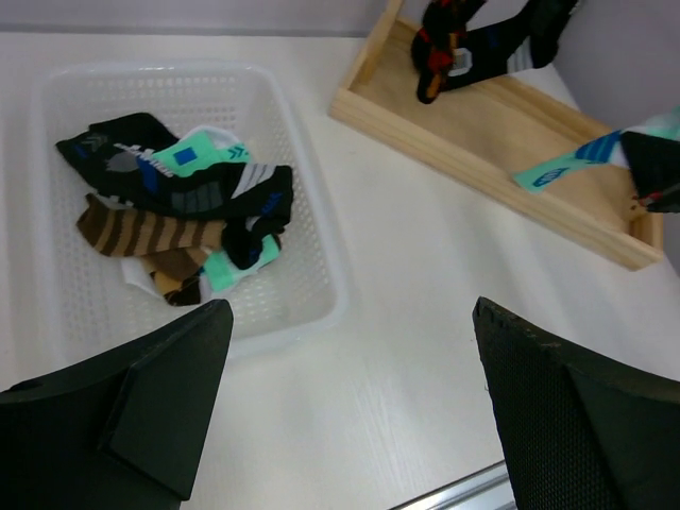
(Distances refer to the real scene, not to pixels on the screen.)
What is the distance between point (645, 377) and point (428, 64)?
65.0 cm

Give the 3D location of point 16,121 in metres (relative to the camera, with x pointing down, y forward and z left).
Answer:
(-0.166, 0.507, 0.407)

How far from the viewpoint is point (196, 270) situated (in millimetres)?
449

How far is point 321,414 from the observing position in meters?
0.464

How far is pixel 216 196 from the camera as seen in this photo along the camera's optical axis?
46.2cm

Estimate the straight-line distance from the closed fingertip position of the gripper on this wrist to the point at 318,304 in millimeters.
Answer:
296

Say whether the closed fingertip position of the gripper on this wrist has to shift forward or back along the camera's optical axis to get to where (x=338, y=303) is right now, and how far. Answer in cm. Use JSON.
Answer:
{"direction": "forward", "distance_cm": 26.5}

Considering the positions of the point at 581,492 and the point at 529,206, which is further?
the point at 529,206

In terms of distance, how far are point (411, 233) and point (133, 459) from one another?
53.4cm

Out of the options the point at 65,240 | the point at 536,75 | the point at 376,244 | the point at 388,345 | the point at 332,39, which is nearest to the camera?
the point at 65,240

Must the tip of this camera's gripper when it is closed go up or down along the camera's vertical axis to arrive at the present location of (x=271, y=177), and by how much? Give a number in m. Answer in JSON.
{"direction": "up", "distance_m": 0.106}

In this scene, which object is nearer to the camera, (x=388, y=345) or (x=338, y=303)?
(x=338, y=303)

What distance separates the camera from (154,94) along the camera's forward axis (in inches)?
19.26

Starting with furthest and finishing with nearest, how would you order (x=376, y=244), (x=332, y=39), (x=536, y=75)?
(x=536, y=75), (x=332, y=39), (x=376, y=244)

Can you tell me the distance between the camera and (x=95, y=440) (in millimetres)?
74

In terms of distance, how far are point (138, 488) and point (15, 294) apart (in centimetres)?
45.7

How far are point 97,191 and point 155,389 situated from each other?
17.86 inches

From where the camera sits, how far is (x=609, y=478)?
6.9cm

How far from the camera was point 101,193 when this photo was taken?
451 mm

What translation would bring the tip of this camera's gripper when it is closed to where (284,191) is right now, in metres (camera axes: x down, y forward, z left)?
(-0.088, 0.300, 0.067)

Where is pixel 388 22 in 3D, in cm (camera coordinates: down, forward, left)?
(-33.0, 58.4, -6.1)

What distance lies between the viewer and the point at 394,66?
0.722 metres

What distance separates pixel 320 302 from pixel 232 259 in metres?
0.104

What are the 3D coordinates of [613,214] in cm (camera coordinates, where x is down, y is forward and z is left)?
(-7.3, 72.1, -47.1)

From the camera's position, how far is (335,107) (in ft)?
2.048

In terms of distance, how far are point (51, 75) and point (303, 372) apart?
0.415 metres

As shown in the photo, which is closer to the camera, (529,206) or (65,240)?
(65,240)
